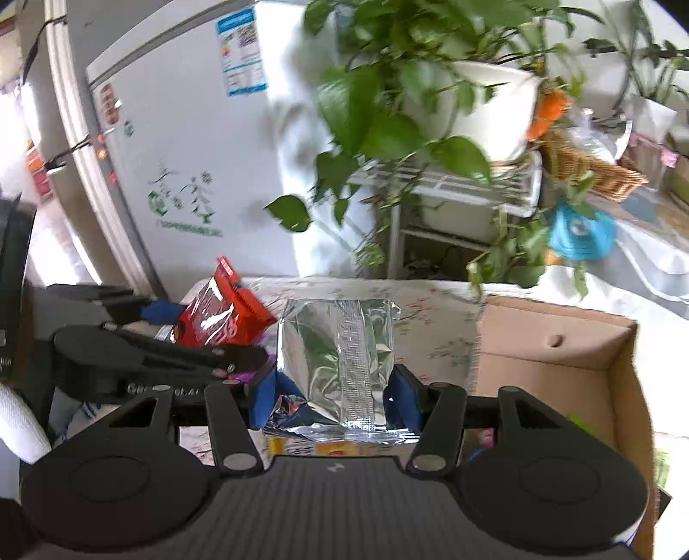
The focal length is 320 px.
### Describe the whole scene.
A black gripper holds a shiny silver packet above a table covered with a patterned cloth, and a second robot arm on the left is by a red packet. An open cardboard box sits on the right. Leafy green plants and a white fridge are in the background.

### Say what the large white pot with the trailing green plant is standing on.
The pot is standing on a white metal rack.

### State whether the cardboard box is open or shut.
Open

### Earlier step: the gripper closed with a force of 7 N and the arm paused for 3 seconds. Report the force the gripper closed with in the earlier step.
7 N

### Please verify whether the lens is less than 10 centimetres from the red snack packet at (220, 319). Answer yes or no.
No

